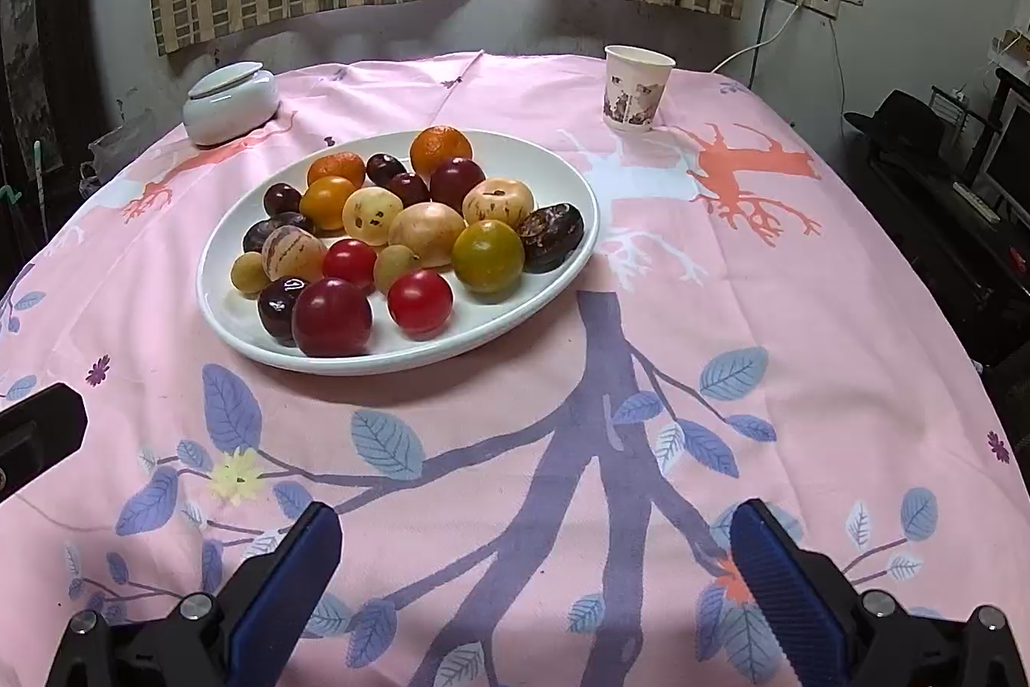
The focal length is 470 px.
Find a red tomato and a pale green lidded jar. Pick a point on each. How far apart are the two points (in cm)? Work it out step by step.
Red tomato: pixel (420, 301), depth ≈ 22.2 cm
Pale green lidded jar: pixel (232, 93), depth ≈ 41.2 cm
Gap in the image plane ≈ 44.6 cm
Depth gap = 41.2 - 22.2 = 19.0 cm
Distance = √(gap in the image plane² + depth gap²) = √(44.6² + 19.0²) = 48.5 cm
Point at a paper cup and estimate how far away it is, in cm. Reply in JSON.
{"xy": [637, 87], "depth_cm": 39.5}
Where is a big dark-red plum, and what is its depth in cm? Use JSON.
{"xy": [333, 317], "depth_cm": 20.0}
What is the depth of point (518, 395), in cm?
22.2
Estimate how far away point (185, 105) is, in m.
0.409
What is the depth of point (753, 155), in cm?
39.7
